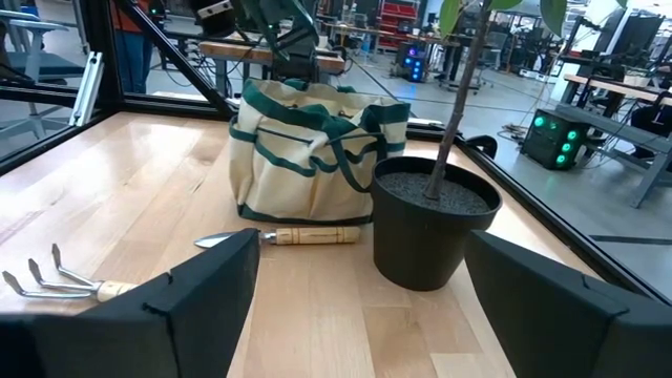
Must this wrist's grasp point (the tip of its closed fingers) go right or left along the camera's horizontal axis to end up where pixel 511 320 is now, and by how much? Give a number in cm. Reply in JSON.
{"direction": "right", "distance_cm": 3.3}

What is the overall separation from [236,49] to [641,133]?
2.992 metres

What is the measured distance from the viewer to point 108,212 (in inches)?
14.50

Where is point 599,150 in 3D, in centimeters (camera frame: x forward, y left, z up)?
(307.2, -240.4, 33.6)

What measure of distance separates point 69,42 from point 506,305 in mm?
4359

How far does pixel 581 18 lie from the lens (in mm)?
3523

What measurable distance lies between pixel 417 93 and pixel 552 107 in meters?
1.601

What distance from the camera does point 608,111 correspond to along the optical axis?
10.289 feet

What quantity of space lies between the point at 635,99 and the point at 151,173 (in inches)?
153.07

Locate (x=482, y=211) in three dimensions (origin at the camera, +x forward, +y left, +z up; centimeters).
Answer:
(30.4, -13.2, -2.1)

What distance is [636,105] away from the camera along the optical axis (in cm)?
300.7

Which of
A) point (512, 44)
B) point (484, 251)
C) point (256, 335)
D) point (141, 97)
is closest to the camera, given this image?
point (484, 251)

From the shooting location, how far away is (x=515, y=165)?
303.7 centimetres

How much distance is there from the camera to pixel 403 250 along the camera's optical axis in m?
0.304

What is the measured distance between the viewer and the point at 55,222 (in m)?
0.342

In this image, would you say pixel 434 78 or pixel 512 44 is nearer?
pixel 512 44

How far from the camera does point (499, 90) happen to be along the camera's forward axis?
15.820 feet

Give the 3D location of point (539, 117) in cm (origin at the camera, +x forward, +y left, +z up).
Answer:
(319.2, -192.7, 66.5)

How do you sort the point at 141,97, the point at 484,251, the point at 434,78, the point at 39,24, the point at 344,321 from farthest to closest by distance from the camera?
1. the point at 434,78
2. the point at 39,24
3. the point at 141,97
4. the point at 344,321
5. the point at 484,251

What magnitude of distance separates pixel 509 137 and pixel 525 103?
3.950 feet

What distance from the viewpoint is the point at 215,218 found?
0.384m

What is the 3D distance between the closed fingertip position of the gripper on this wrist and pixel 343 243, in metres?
0.269

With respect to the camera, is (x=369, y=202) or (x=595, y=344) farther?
(x=369, y=202)

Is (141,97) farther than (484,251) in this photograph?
Yes

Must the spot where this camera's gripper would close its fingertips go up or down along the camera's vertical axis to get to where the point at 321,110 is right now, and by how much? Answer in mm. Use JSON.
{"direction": "up", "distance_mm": 94}

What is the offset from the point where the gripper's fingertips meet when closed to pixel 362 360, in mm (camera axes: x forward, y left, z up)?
(139, -10, -108)

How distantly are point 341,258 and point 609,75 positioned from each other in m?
3.857
